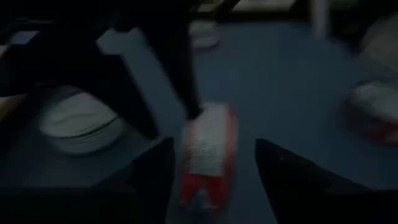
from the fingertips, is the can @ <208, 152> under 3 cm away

yep

